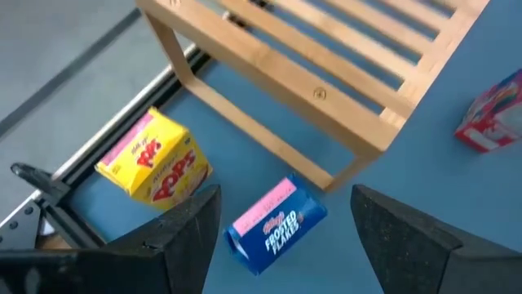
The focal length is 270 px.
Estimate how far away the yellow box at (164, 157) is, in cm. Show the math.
True size ≈ 6.9 cm
Edges: (129, 194), (189, 131)
Apparent size = sqrt((189 - 129)^2 + (194 - 131)^2) = 87 px
Depth = focal length * true size / apparent size = 270 * 6.9 / 87 = 21.4 cm
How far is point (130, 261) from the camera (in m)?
0.05
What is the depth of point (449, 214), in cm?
30.6
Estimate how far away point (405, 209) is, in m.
0.08
